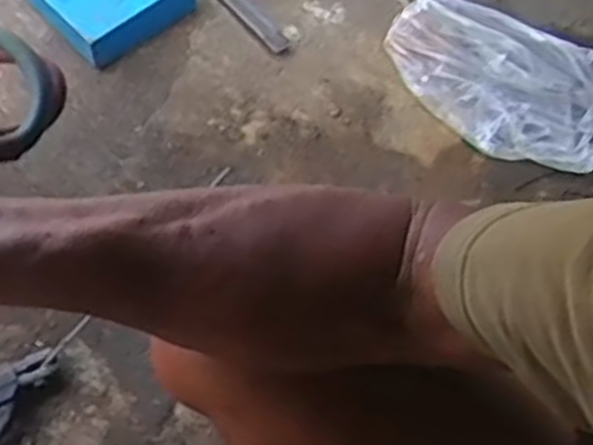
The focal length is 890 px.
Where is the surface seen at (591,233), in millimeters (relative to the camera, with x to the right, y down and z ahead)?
(103, 4, 317)

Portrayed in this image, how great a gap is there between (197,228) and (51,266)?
0.064 metres

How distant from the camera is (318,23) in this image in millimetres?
1006

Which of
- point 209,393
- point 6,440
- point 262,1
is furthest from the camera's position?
point 262,1

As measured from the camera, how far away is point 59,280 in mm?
373

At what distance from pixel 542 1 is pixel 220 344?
76.6 centimetres

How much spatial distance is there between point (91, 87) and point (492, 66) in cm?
43.1

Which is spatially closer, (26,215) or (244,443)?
(26,215)

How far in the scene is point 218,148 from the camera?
0.928 m

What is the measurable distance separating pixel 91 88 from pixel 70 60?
55 mm

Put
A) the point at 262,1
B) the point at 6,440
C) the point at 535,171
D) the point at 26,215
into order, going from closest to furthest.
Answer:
the point at 26,215
the point at 6,440
the point at 535,171
the point at 262,1

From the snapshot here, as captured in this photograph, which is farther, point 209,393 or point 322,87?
point 322,87

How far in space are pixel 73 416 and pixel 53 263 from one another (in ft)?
1.488

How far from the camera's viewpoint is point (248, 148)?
3.049 feet

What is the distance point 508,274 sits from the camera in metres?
0.344

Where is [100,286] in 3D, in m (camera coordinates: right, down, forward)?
(-0.085, 0.028, 0.380)

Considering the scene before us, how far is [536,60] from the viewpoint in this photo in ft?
3.037

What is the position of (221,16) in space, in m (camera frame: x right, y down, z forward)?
(-0.085, -0.235, 1.005)

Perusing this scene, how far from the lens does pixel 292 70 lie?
0.981 m

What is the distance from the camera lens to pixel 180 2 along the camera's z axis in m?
0.988

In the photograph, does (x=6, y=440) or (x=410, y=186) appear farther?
(x=410, y=186)

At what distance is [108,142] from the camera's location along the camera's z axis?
3.035 ft

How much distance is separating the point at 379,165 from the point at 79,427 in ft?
1.305
